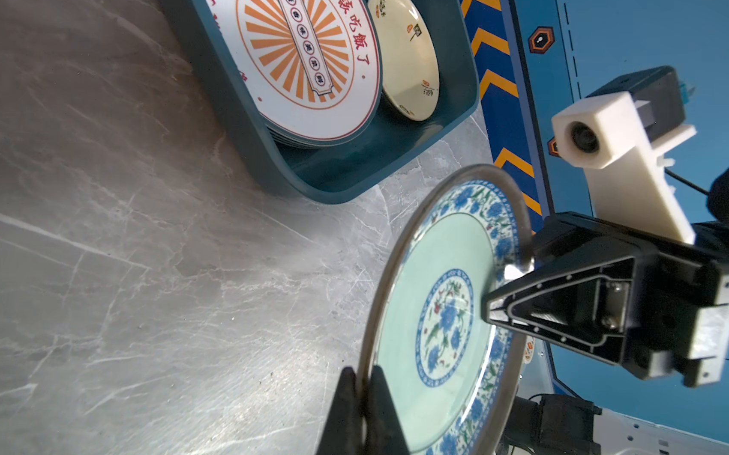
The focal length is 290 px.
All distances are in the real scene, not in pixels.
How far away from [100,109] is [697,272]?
13.19 inches

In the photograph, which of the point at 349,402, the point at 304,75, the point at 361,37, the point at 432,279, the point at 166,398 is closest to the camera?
the point at 349,402

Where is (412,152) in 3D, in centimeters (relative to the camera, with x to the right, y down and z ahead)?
(4.5, -6.6, 26.9)

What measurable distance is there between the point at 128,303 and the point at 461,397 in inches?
8.00

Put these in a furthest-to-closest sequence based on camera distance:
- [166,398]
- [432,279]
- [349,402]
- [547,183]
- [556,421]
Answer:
[547,183] > [556,421] > [166,398] > [432,279] > [349,402]

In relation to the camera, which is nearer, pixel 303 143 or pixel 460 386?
pixel 460 386

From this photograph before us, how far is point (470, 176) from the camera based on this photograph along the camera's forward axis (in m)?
0.124

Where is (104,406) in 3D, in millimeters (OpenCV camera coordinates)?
(-148, 96, 166)

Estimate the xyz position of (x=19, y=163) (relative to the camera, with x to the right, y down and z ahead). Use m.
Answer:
(-0.180, -0.031, 0.148)

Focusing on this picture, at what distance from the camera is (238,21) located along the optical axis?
0.208m

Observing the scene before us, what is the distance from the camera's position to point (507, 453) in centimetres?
52.5

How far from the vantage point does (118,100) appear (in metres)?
0.178

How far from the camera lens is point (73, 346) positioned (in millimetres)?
158

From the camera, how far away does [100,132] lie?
17.1cm

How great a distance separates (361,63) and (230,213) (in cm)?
18.7

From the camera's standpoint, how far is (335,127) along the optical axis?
254 millimetres

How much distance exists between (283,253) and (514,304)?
179 mm

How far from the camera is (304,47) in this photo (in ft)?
0.806

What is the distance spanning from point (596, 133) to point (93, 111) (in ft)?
0.935

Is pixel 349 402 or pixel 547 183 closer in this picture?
pixel 349 402

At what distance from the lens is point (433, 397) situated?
14.3cm

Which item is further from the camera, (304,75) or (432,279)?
(304,75)

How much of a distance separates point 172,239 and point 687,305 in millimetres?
296
